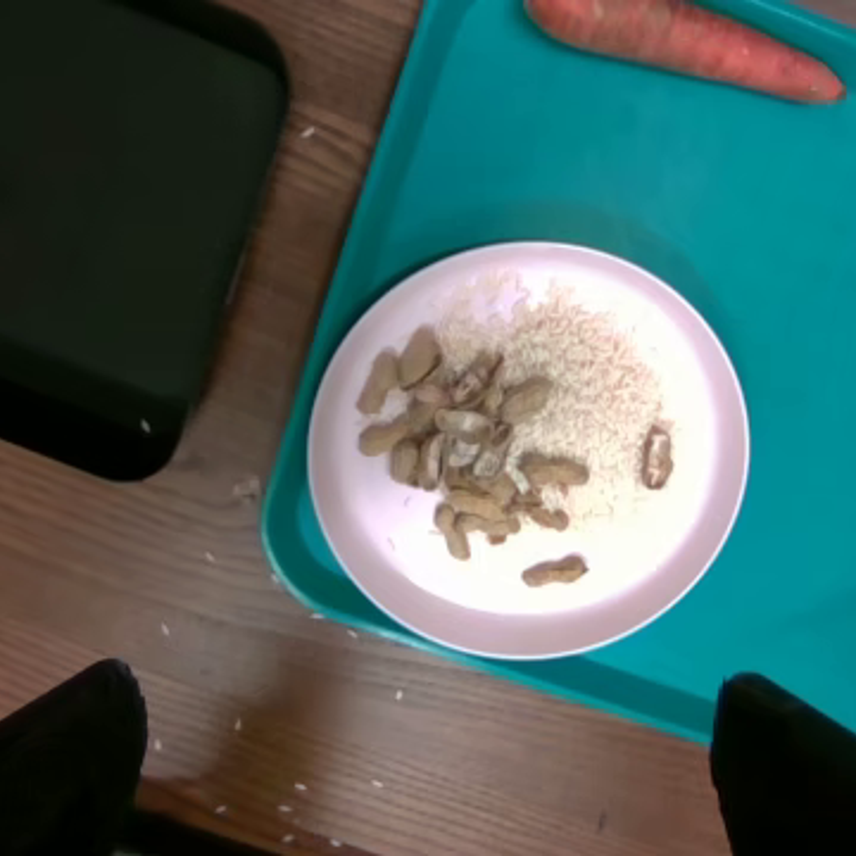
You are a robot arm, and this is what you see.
**Question:** Would a person carrying the white plate near (x=407, y=571) over to the carrot near (x=690, y=43) have to move it toward the right or the left side of the photo?
**Answer:** right

**Question:** up or down in the image to move the gripper away from the carrot near (x=690, y=43)?
**Answer:** down

**Question:** Given the carrot near (x=690, y=43), is the white plate near (x=407, y=571) down or up from it in the picture?
**Answer:** down

**Question:** If the gripper travels 50 cm the way it's pointing, do its fingertips pass the point level with the white plate near (x=407, y=571)? Reply YES or NO.
**Answer:** YES

